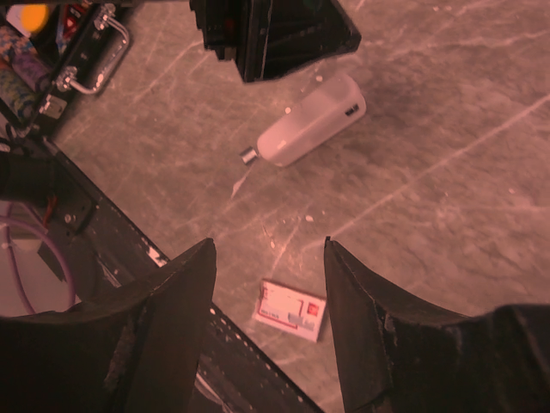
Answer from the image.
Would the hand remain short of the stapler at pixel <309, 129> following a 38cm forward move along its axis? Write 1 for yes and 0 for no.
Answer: 0
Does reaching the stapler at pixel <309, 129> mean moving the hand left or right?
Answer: Right.
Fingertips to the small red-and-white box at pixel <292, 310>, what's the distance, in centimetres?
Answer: Approximately 18.4cm.
